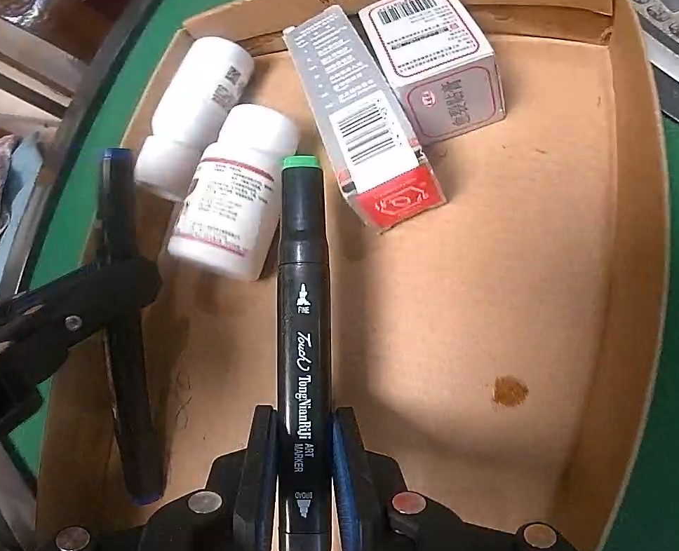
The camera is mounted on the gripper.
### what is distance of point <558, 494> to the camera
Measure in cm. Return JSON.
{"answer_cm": 10}

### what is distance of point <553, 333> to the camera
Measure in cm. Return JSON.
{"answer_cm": 11}

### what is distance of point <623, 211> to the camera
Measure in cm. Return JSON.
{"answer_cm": 10}

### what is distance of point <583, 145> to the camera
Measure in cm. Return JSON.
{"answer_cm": 12}

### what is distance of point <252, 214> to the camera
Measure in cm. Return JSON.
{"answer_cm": 13}

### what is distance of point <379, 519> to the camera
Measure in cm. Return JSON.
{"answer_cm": 7}

